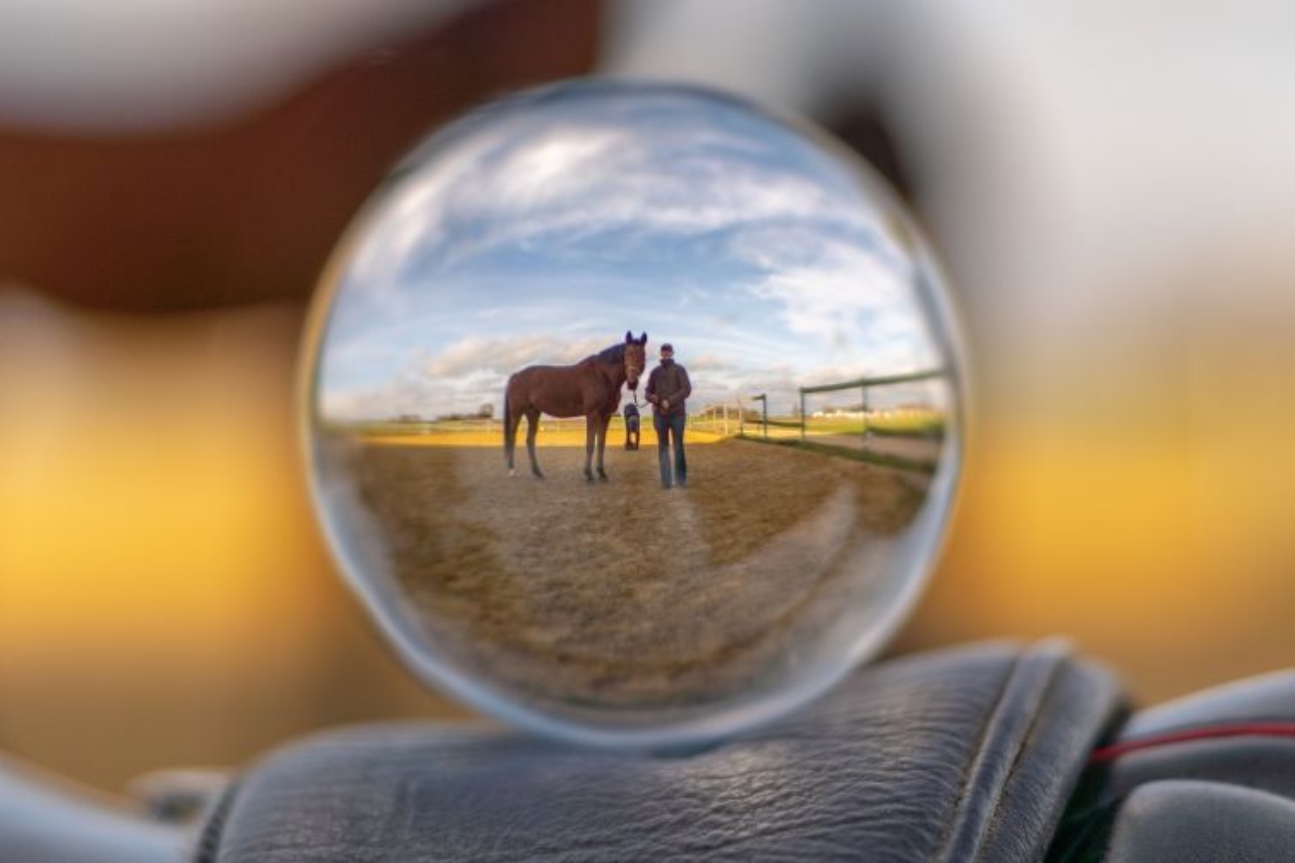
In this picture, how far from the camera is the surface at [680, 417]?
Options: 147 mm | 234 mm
234 mm

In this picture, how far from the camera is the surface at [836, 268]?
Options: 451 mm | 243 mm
243 mm

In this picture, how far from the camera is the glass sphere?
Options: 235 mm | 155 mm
235 mm

